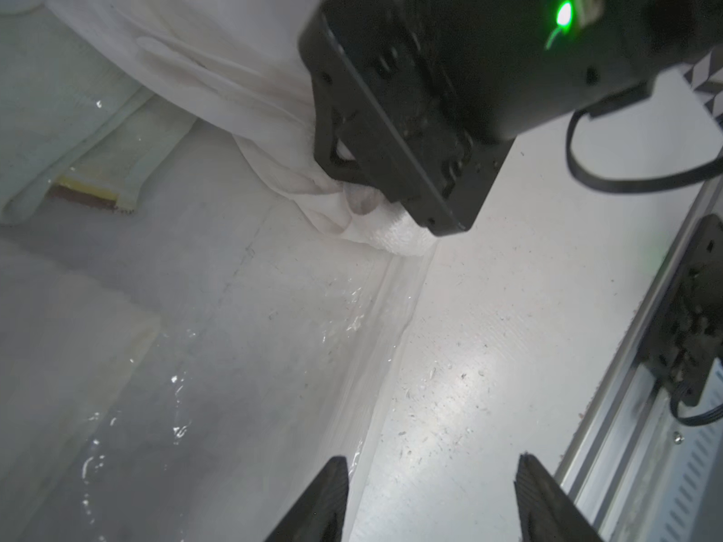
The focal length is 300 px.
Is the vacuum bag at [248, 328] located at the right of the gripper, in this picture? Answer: no
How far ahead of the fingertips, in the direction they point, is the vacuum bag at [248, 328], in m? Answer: 0.080 m
